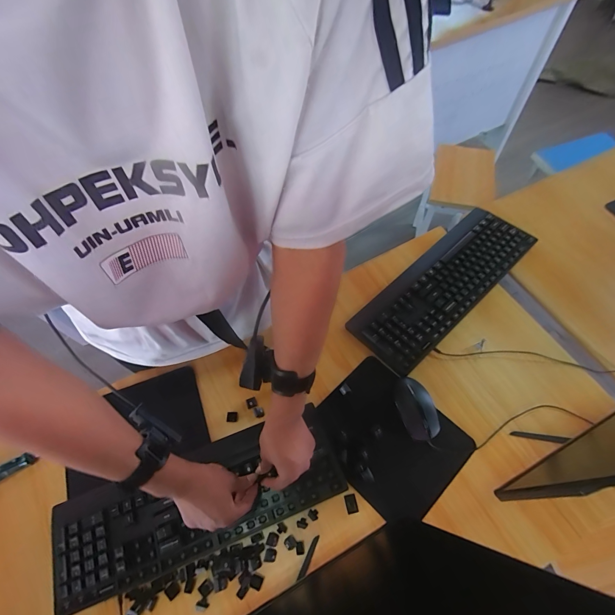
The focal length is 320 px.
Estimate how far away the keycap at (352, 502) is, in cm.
50.5
